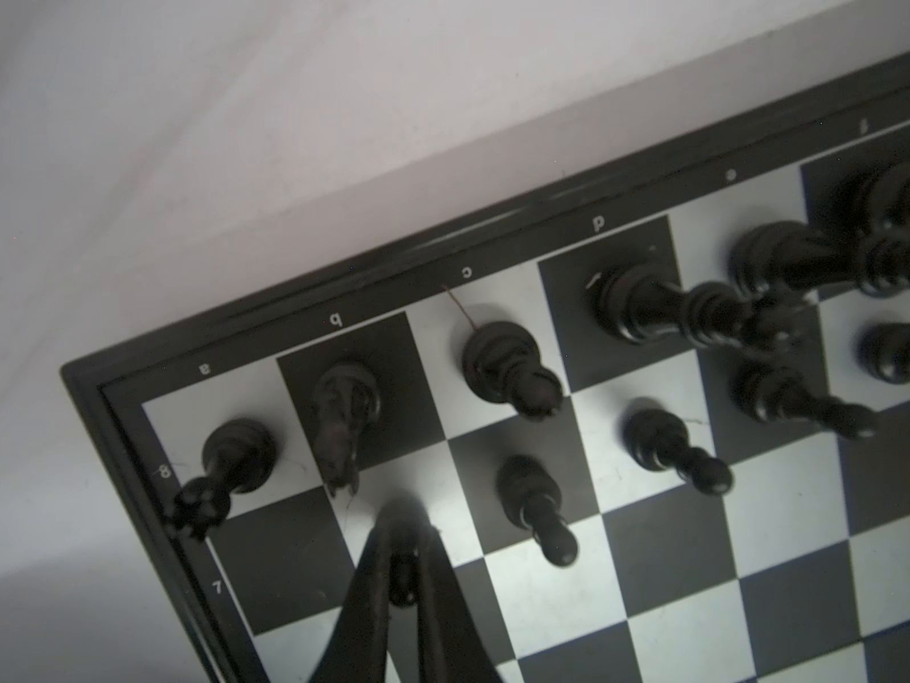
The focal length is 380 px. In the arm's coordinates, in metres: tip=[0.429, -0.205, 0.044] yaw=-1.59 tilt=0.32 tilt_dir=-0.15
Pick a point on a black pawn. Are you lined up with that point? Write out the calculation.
Black pawn: at (404, 576)
Going straight down, the gripper lands at: (399, 518)
Gap right in the picture ≈ 0.001 m
Gap up in the picture ≈ 0.002 m
Picture right, in the arm's axes = (cos(yaw), sin(yaw)) = (cos(-1.59), sin(-1.59)) = (-0.019, -1.000)
Picture up, in the arm's axes = (-sin(yaw), cos(yaw)) = (1.000, -0.019)
Move = gap right * picture right + gap up * picture up = 0.001 * (-0.019, -1.000) + 0.002 * (1.000, -0.019) = (0.002, -0.001) m
Goal = tip + move = (0.429, -0.205) + (0.002, -0.001) = (0.431, -0.206) m
Length of the move = sqrt(0.002^2 + (-0.001)^2) = 0.002 m
Lined up (within 0.02 m)? 0.002 < 0.02, so yes
